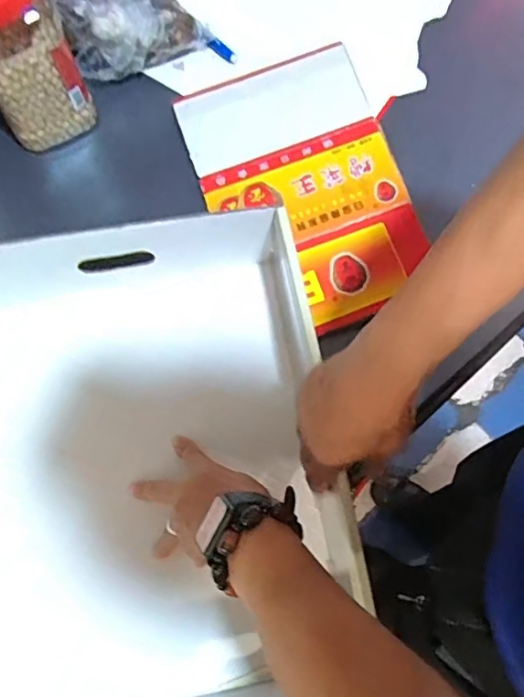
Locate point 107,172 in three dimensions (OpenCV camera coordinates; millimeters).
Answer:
(-175, -197, 661)

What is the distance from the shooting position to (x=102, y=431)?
548 millimetres

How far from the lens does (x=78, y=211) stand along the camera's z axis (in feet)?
2.161

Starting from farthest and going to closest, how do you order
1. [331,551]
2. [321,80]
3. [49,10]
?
[321,80] > [49,10] > [331,551]

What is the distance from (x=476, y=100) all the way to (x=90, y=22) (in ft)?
1.456

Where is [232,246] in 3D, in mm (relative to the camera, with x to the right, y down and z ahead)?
(-27, -95, 539)

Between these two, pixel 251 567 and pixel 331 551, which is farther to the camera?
pixel 331 551

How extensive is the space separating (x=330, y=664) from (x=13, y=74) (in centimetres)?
59.4

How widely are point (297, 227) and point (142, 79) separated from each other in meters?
0.260

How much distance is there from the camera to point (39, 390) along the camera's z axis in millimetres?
542

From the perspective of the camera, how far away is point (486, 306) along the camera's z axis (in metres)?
0.339

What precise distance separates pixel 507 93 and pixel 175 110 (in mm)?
401

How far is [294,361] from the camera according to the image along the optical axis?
0.532 m

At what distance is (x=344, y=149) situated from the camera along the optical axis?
0.621 metres

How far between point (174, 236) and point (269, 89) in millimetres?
240

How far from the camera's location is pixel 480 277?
1.098 feet

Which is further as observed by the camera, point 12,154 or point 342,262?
point 12,154

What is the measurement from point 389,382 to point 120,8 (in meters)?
0.514

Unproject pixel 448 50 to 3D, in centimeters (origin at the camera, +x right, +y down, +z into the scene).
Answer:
(22.4, -34.9, 68.7)

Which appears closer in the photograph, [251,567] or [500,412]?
[251,567]

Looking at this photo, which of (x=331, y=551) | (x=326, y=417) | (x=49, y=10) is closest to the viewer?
(x=326, y=417)

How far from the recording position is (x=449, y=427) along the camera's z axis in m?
1.302

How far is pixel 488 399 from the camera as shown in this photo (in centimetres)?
131.6
